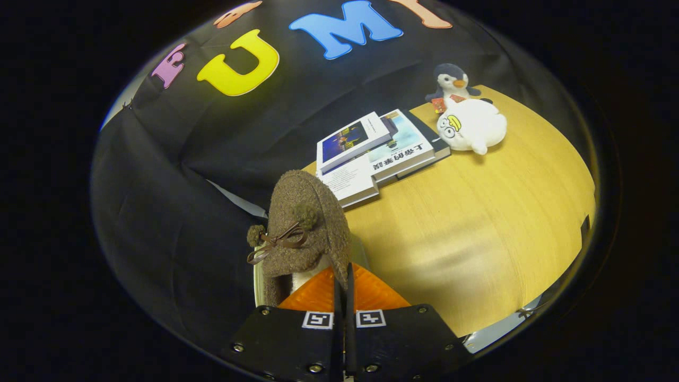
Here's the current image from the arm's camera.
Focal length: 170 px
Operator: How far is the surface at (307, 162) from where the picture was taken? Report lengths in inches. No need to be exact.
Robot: roughly 32 inches
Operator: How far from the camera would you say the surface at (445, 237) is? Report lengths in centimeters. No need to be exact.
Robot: roughly 30 centimeters
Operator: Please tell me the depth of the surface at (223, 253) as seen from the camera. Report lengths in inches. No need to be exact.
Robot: roughly 28 inches
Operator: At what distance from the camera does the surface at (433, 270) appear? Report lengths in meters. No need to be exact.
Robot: roughly 0.28 meters
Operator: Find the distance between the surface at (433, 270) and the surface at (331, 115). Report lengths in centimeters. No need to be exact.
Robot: roughly 70 centimeters
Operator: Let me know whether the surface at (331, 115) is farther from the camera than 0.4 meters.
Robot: yes
